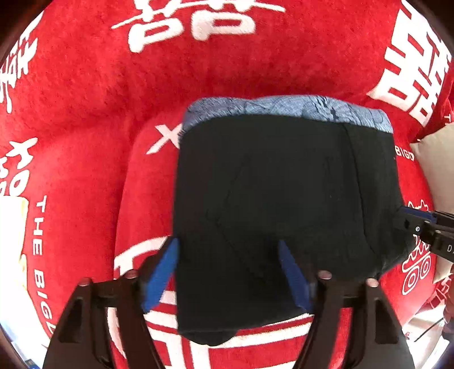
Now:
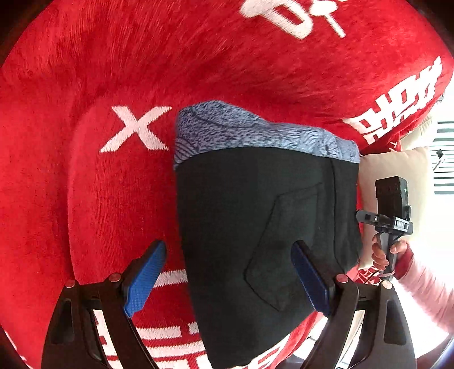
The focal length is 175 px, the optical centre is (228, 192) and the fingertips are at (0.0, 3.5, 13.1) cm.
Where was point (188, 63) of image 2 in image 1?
[203, 83]
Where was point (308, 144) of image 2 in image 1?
[290, 107]
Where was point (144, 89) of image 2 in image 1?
[175, 110]
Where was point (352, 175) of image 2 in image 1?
[384, 146]
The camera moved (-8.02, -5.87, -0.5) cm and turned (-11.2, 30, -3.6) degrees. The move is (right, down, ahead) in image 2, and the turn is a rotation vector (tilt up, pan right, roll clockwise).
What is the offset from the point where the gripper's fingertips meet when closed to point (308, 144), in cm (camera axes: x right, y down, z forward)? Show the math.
Match in image 1: (290, 107)
Lens distortion: large, but it has little effect on this depth
Without the rotation = (290, 107) rotated by (11.2, -30, 3.6) degrees = (204, 67)
Shift in x = 204 - 308 = -104 px
Pixels from centre = 204 - 228 = -24 px
Depth = (focal length * move right - pixels from centre * move ahead) / shift = (175 * (-8.02) - (-24) * (-0.5)) / (-104) = (-1403.5 - 12) / (-104) = -1415.5 / (-104) = 13.6 cm
Right of the camera: about 6.9 cm
Down from the camera: about -4.1 cm
From the fingertips = (right, down, depth) - fingertips = (6.9, -4.1, 13.6) - (0.0, 3.5, 13.1) = (6.9, -7.6, 0.5) cm
If I closed now, would that point be between the fingertips? no
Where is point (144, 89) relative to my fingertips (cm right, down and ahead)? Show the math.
Match in image 1: (175, 110)
Lens distortion: large, but it has little effect on this depth
Without the rotation = (175, 110) rotated by (11.2, -30, 3.6) degrees = (29, 4)
Shift in x = 29 - 144 = -115 px
Pixels from centre = 29 - 228 = -199 px
Depth = (focal length * move right - pixels from centre * move ahead) / shift = (175 * (-8.02) - (-199) * (-0.5)) / (-115) = (-1403.5 - 99.5) / (-115) = -1503 / (-115) = 13.1 cm
Right of the camera: about -8.0 cm
Down from the camera: about -9.8 cm
From the fingertips = (right, down, depth) - fingertips = (-8.0, -9.8, 13.1) - (0.0, 3.5, 13.1) = (-8.0, -13.3, 0.0) cm
If I closed now, would that point be between the fingertips? no
